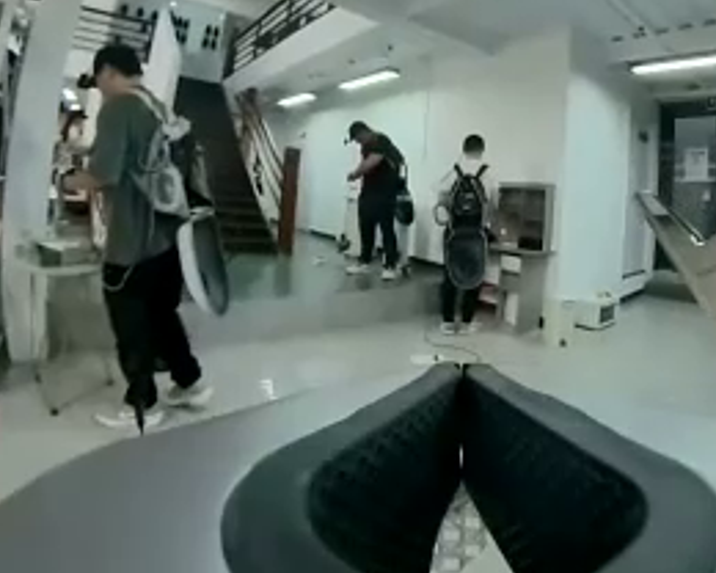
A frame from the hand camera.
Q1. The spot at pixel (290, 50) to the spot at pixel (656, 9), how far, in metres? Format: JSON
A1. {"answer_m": 4.138}

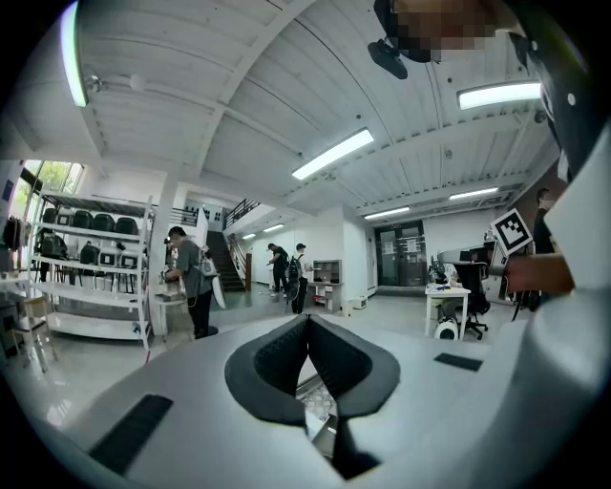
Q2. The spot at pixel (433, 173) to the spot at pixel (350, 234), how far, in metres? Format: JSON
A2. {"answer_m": 2.510}

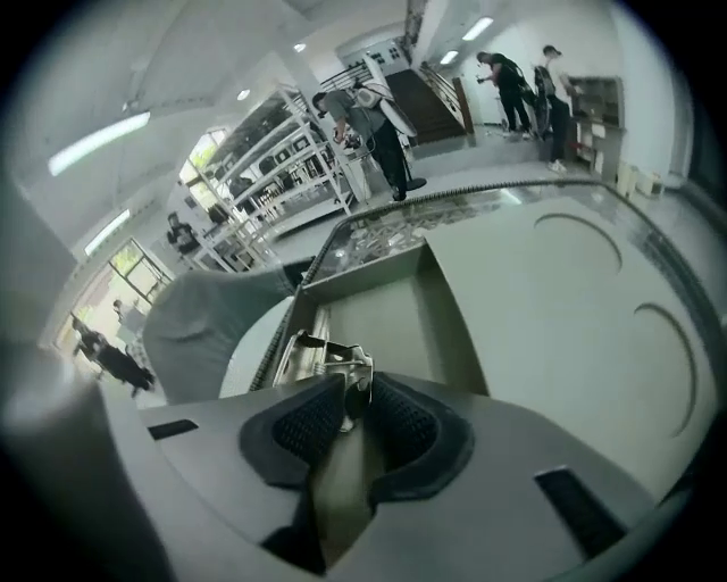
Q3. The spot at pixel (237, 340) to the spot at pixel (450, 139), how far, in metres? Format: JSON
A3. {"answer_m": 4.420}

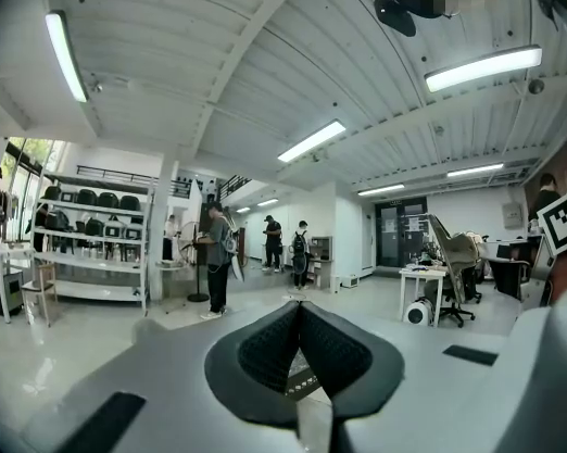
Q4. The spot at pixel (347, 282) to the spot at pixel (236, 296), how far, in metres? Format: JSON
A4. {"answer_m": 2.616}

